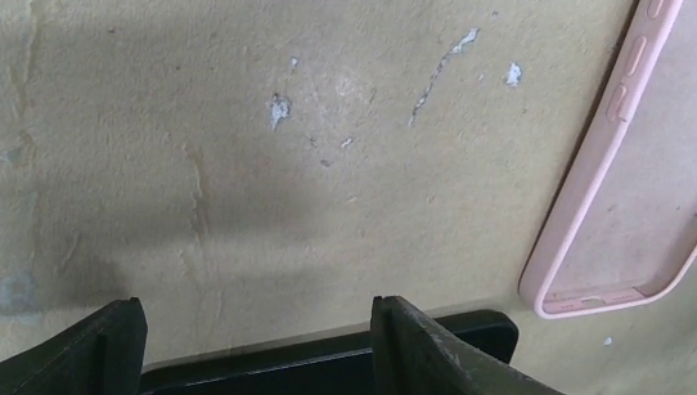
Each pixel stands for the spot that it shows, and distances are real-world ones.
Prompt: Length of the straight line joining pixel (594,77) and pixel (314,39)? Roughly is fine. Reply in plain English.
Response: Around 95 mm.

Prompt: Could you estimate how far pixel (102,299) is from the camera? Roughly is fine. Reply in plain English.
Response: Close to 145 mm.

Prompt: Is pixel (594,77) nearer than 300 mm to the camera or not? Write 1 for yes and 0 for no.
Response: 1

Prompt: Give me the range from the camera to pixel (309,55). Roughly is fine. Reply in plain English.
Response: I'd estimate 136 mm.

Prompt: Estimate depth: pixel (624,71). Roughly is fine. Reply in plain English.
Response: Approximately 174 mm.

Prompt: camera to pixel (302,288) longer than camera to pixel (314,39)? Write 1 for yes and 0 for no.
Response: 1

Prompt: What distance separates pixel (309,55) from pixel (102,299)? Roughly is fine. Reply in plain English.
Response: About 86 mm, straight-line.

Prompt: What distance separates pixel (497,120) from the camera? Roughly is fine. Reply in plain English.
Response: About 171 mm.

